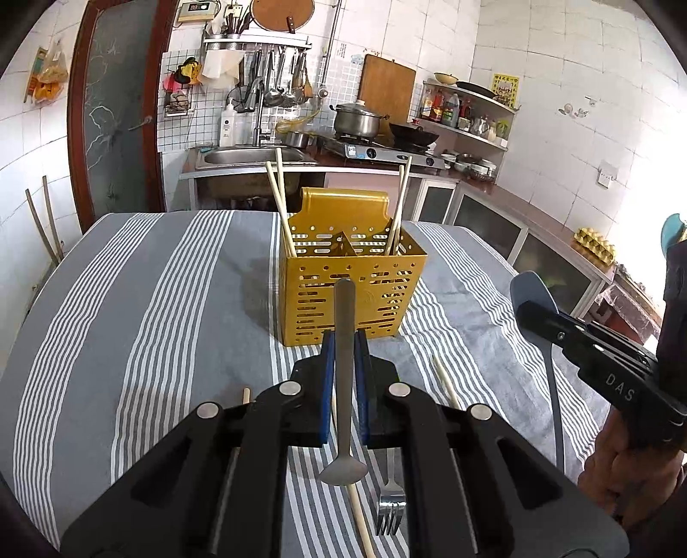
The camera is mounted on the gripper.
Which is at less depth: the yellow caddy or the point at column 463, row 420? The point at column 463, row 420
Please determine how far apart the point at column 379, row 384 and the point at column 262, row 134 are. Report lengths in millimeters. About 1517 millimeters
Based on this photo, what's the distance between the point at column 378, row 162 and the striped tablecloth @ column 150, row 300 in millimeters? About 1218 millimeters
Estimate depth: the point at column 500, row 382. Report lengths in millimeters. About 297 millimeters
